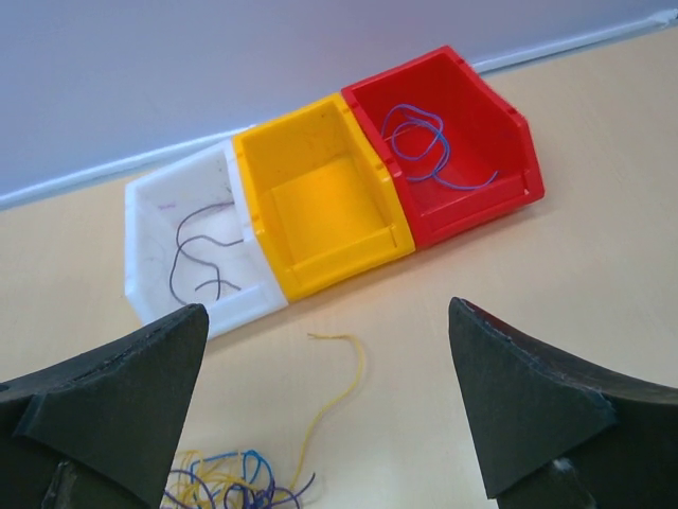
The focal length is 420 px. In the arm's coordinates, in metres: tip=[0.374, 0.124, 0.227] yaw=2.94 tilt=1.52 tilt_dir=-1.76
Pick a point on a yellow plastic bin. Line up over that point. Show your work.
Yellow plastic bin: pixel (325, 211)
Spot straight below the gripper: (410, 443)
Error right in the image: about -0.062 m
Error up in the image: about 0.230 m
Image right, in the arm's axes = (cos(yaw), sin(yaw)) = (cos(2.94), sin(2.94)) = (-0.980, 0.200)
Image up, in the arm's axes = (-sin(yaw), cos(yaw)) = (-0.200, -0.980)
Move = error right * image right + error up * image up = -0.062 * (-0.980, 0.200) + 0.230 * (-0.200, -0.980) = (0.015, -0.238) m
New position = tip + move = (0.374, 0.124) + (0.015, -0.238) = (0.389, -0.114) m
Length of the move = sqrt(0.015^2 + (-0.238)^2) = 0.238 m
Lined up before the move (within 0.02 m)? 0.238 >= 0.02, so no
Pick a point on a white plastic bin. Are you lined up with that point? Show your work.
White plastic bin: pixel (203, 179)
Spot straight below the gripper: (410, 443)
Error right in the image: about -0.183 m
Error up in the image: about 0.262 m
Image right, in the arm's axes = (cos(yaw), sin(yaw)) = (cos(2.94), sin(2.94)) = (-0.980, 0.200)
Image up, in the arm's axes = (-sin(yaw), cos(yaw)) = (-0.200, -0.980)
Move = error right * image right + error up * image up = -0.183 * (-0.980, 0.200) + 0.262 * (-0.200, -0.980) = (0.127, -0.293) m
New position = tip + move = (0.374, 0.124) + (0.127, -0.293) = (0.501, -0.169) m
Length of the move = sqrt(0.127^2 + (-0.293)^2) = 0.319 m
Lined up (within 0.02 m)? 0.319 >= 0.02, so no
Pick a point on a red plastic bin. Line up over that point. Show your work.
Red plastic bin: pixel (488, 137)
Spot straight below the gripper: (410, 443)
Error right in the image: about 0.109 m
Error up in the image: about 0.252 m
Image right, in the arm's axes = (cos(yaw), sin(yaw)) = (cos(2.94), sin(2.94)) = (-0.980, 0.200)
Image up, in the arm's axes = (-sin(yaw), cos(yaw)) = (-0.200, -0.980)
Move = error right * image right + error up * image up = 0.109 * (-0.980, 0.200) + 0.252 * (-0.200, -0.980) = (-0.157, -0.225) m
New position = tip + move = (0.374, 0.124) + (-0.157, -0.225) = (0.217, -0.101) m
Length of the move = sqrt((-0.157)^2 + (-0.225)^2) = 0.274 m
Lined up before the move (within 0.02 m)? 0.274 >= 0.02, so no
